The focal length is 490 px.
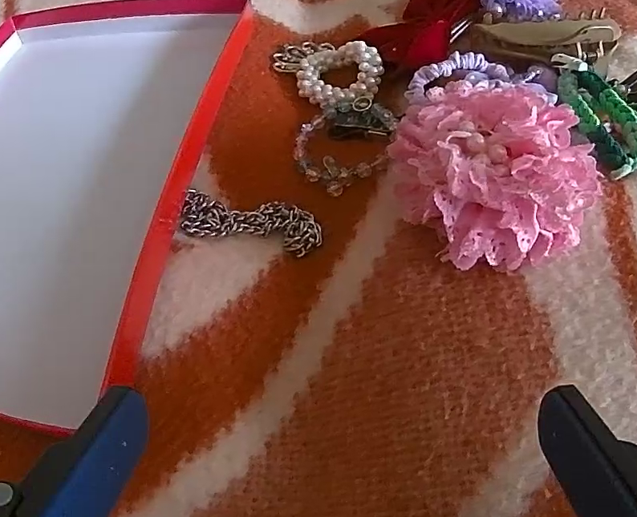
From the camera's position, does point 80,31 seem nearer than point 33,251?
No

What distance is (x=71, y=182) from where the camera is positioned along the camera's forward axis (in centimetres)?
24.7

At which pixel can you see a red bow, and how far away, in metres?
(426, 22), 0.295 metres

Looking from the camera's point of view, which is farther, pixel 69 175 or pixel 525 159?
pixel 69 175

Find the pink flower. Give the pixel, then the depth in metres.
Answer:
(494, 175), 0.176 metres

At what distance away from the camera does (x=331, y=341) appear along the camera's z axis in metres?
0.20

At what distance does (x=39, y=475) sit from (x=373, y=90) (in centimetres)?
26.7

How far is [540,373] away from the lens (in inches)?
6.34

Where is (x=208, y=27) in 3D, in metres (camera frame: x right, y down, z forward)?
(-0.079, -0.162, 0.317)

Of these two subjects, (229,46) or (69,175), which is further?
(229,46)

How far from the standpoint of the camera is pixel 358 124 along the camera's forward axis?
27.3 cm

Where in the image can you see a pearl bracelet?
(342, 70)

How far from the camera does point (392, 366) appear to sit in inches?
7.15

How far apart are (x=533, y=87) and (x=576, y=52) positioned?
4.9cm

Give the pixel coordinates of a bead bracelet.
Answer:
[330, 169]

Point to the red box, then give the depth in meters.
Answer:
[173,175], 0.209 meters

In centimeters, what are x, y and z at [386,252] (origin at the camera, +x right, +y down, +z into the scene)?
(3.0, -0.3, 21.8)

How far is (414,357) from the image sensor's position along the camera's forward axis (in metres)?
0.18

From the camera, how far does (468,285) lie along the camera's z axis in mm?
188

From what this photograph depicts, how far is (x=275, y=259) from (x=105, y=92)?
0.17 meters

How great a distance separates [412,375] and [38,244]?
0.19 meters

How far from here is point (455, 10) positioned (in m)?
0.30

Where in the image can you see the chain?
(253,223)
